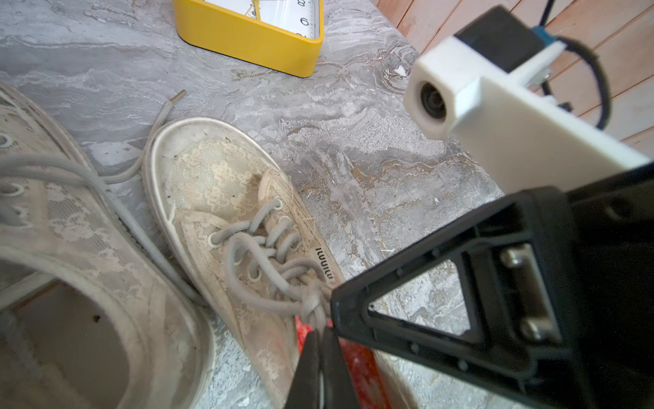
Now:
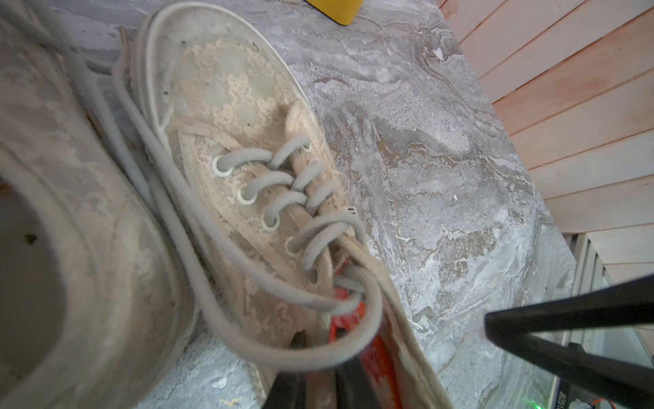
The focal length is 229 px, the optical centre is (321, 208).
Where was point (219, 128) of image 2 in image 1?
[211, 210]
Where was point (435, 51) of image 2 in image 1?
[397, 70]
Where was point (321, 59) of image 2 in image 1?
[290, 113]
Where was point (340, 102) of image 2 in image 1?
[312, 145]
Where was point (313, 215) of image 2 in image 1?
[282, 262]
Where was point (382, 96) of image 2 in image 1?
[351, 128]
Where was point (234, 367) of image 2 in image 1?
[253, 388]
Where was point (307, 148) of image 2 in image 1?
[278, 207]
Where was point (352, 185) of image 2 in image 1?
[333, 215]
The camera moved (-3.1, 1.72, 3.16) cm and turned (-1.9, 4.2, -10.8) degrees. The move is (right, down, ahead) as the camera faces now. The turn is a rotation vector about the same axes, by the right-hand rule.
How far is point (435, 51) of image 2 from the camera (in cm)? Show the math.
In image 1: (397, 70)
Lens distortion: small, but non-square pixels can throw off triangulation
Estimated depth ≈ 30.5 cm
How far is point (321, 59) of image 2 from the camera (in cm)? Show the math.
In image 1: (290, 113)
Lens distortion: small, but non-square pixels can throw off triangulation
Estimated depth ≈ 20.6 cm
